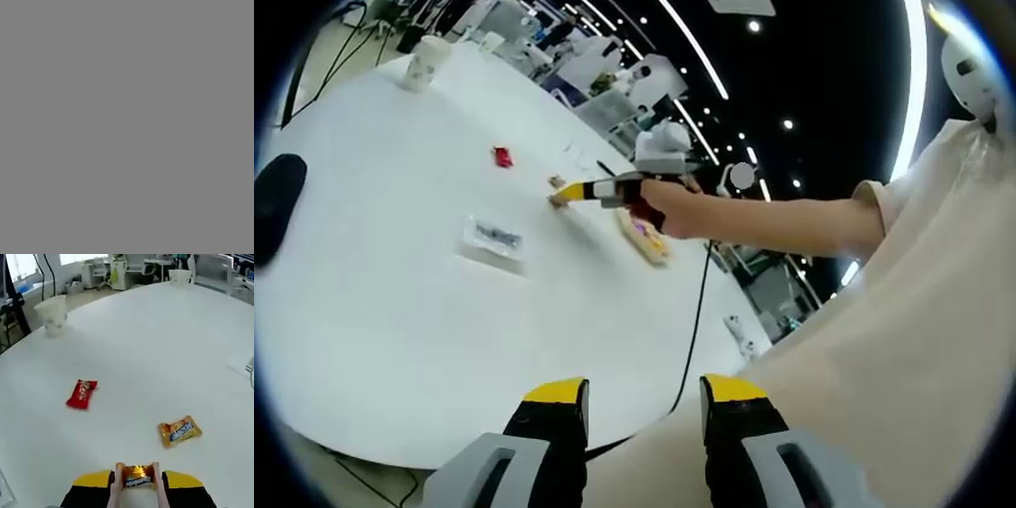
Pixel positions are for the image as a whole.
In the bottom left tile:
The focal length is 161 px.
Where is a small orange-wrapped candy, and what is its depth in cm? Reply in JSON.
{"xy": [137, 477], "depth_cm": 12.3}
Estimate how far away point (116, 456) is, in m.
0.153
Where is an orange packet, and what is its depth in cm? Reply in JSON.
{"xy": [180, 432], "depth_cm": 15.9}
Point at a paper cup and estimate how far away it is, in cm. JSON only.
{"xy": [51, 314], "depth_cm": 26.9}
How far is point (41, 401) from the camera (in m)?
0.198
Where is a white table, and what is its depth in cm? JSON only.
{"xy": [196, 361], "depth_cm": 24.1}
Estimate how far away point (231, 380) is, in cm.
21.5
